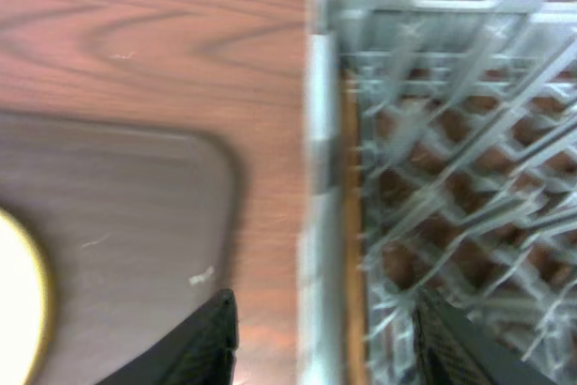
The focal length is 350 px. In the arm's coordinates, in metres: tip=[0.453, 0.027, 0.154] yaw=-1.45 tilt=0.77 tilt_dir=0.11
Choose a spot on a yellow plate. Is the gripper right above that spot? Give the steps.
Yellow plate: at (14, 277)
Going straight down, the gripper lands at: (317, 317)
Error right in the image ≈ -0.210 m
Error up in the image ≈ 0.024 m
Image right, in the arm's axes = (cos(yaw), sin(yaw)) = (cos(-1.45), sin(-1.45)) = (0.121, -0.993)
Image up, in the arm's axes = (-sin(yaw), cos(yaw)) = (0.993, 0.121)
Move = error right * image right + error up * image up = -0.210 * (0.121, -0.993) + 0.024 * (0.993, 0.121) = (-0.002, 0.211) m
New position = tip + move = (0.453, 0.027) + (-0.002, 0.211) = (0.451, 0.238) m
Length of the move = sqrt((-0.002)^2 + 0.211^2) = 0.211 m
Lined up (within 0.02 m)? 0.211 >= 0.02, so no
